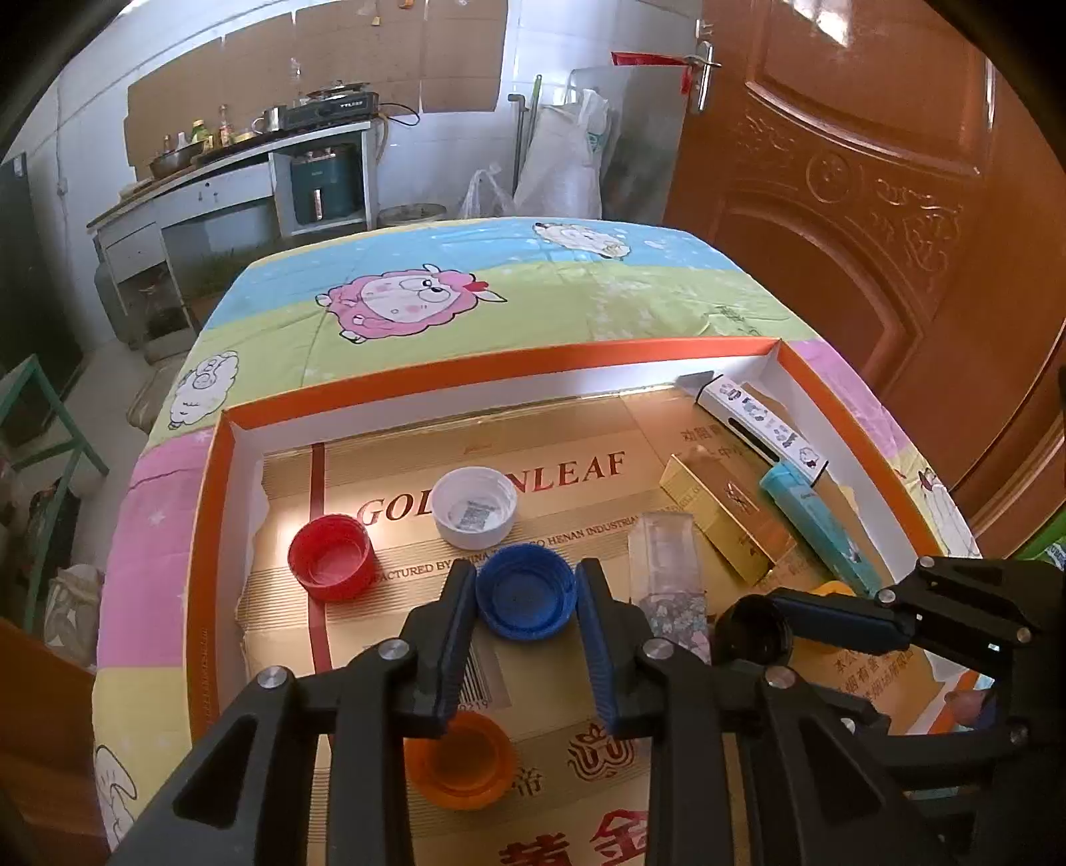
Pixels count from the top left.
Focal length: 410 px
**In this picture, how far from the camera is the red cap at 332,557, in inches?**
5.0 in

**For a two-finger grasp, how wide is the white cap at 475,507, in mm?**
30 mm

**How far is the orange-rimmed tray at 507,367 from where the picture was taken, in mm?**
171 mm

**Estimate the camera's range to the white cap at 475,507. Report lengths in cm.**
14.0 cm

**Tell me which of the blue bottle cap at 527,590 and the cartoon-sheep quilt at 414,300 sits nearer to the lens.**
the blue bottle cap

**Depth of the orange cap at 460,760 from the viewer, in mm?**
91 mm

